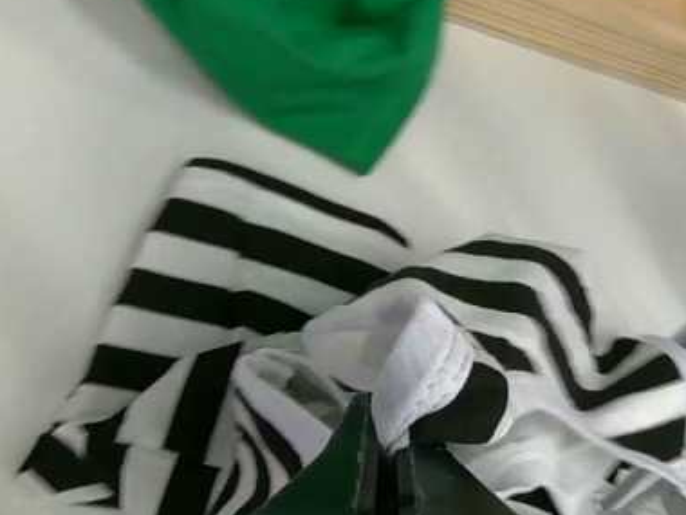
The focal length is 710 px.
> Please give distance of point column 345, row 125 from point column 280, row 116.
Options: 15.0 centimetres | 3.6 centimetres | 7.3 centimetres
3.6 centimetres
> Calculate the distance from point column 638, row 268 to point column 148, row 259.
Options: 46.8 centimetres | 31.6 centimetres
31.6 centimetres
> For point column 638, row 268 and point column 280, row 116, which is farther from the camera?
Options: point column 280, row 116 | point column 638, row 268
point column 638, row 268
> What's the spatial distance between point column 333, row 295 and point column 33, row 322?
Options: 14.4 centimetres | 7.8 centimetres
14.4 centimetres
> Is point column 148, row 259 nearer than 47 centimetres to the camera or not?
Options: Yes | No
Yes
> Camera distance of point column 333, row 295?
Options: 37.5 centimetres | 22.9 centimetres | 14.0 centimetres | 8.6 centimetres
37.5 centimetres
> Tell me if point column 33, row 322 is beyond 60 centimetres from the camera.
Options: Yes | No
No
